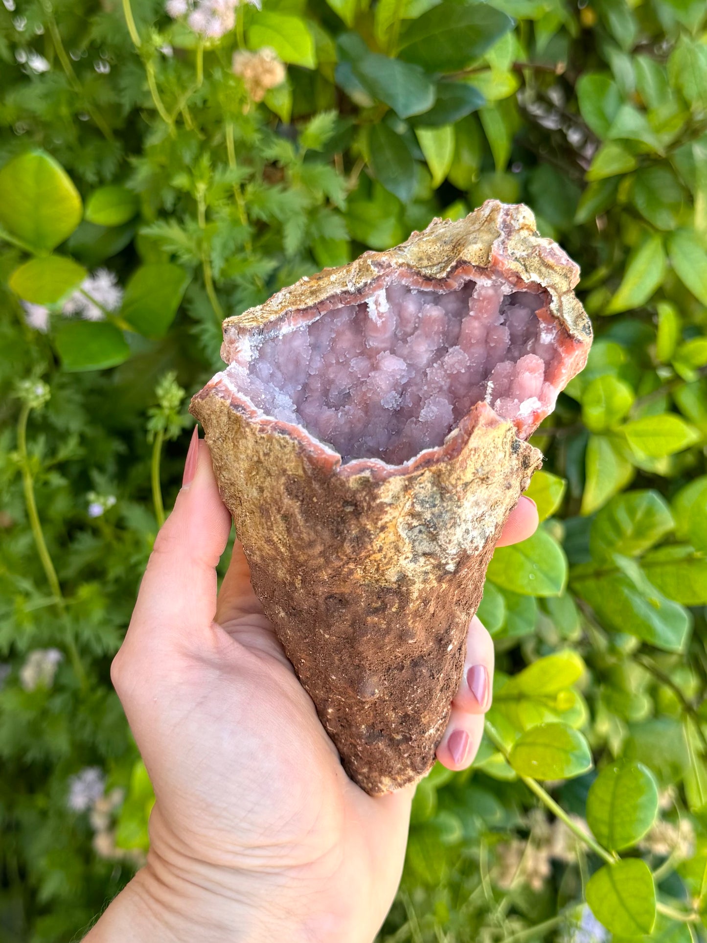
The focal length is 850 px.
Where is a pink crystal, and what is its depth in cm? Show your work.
Pixel: (407, 366)
Endpoints: (240, 388), (560, 346)
Apparent size = sqrt((560 - 240)^2 + (388 - 346)^2) = 323 px
Real size: about 9.1 cm
Depth = focal length * real size / apparent size = 850 * 9.1 / 323 = 23.9 cm
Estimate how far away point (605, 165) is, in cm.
33.6
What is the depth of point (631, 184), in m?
0.36
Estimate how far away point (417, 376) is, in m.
0.24
